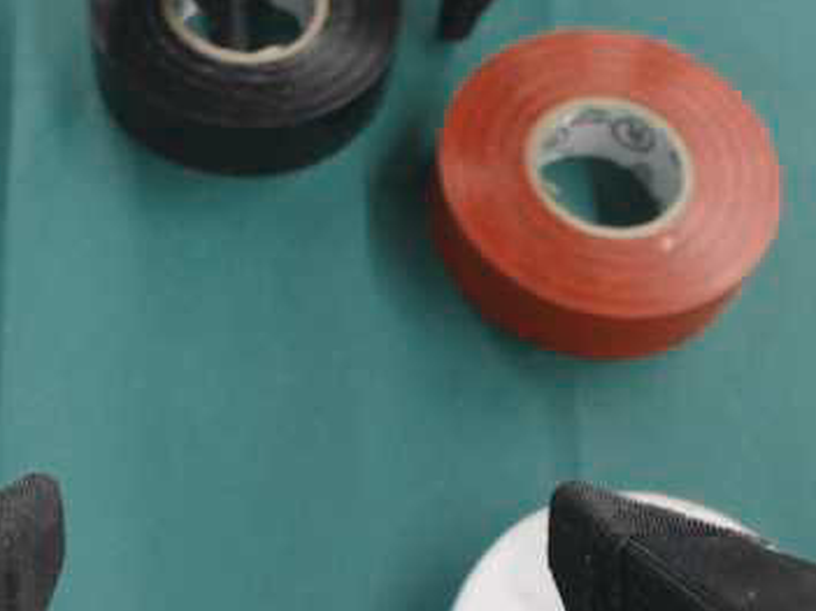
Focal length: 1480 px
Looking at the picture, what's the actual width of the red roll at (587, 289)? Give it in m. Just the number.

0.073

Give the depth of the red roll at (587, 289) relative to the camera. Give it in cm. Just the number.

30.4

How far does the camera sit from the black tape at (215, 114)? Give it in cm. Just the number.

31.7

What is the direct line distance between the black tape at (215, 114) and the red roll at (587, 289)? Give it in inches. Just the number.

3.4

